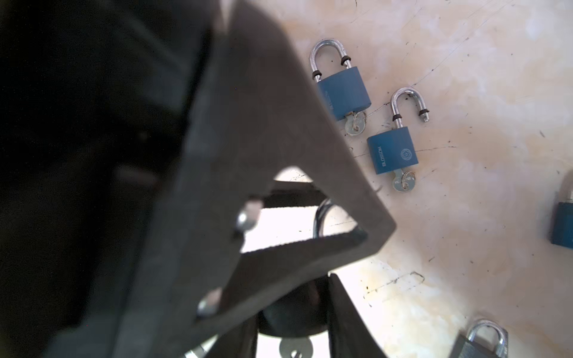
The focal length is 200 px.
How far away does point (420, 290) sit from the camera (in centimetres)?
18.4

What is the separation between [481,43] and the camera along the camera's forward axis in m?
0.19

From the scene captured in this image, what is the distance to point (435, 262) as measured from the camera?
0.606 ft

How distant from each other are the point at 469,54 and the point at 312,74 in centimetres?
15.2

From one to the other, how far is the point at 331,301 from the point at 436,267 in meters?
0.17

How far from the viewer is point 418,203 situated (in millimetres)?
190

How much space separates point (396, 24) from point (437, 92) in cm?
8.0

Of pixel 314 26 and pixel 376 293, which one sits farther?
pixel 314 26

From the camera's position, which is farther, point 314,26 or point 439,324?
point 314,26

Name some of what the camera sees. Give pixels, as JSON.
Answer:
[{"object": "padlock", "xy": [295, 309]}]

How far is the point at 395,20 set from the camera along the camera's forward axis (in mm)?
207

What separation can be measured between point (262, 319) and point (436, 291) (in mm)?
183

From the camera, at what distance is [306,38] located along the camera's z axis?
8.60 inches

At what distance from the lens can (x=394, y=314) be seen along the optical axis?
0.19 m

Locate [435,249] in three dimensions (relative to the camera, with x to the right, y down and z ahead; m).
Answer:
(0.134, 0.064, 0.185)

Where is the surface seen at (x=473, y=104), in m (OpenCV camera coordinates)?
(0.174, -0.063, 0.191)

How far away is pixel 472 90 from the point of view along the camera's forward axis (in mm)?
192
